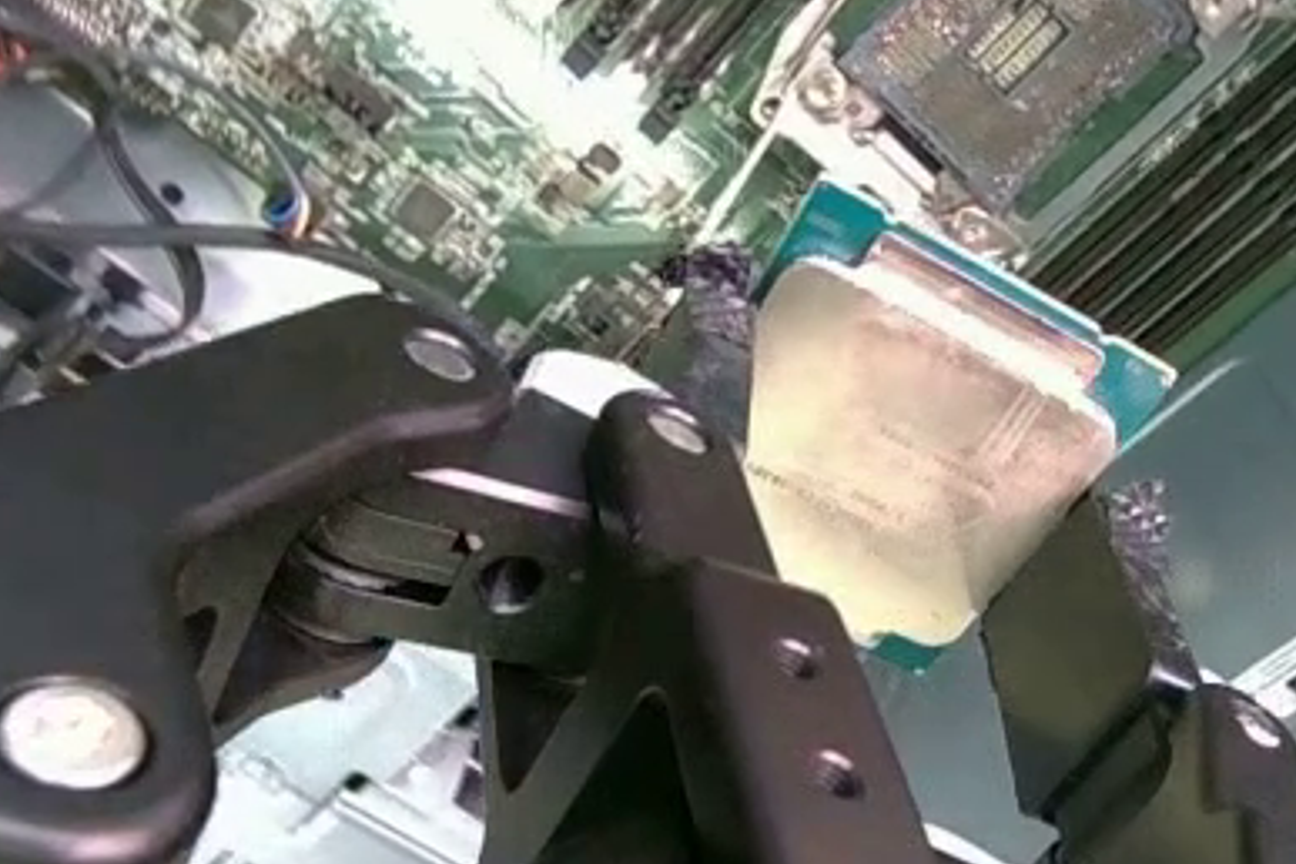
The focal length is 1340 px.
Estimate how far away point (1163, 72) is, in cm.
28.8
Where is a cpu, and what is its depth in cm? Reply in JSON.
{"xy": [919, 440], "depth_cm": 14.4}
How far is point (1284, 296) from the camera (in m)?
0.319
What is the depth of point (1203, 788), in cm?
10.9
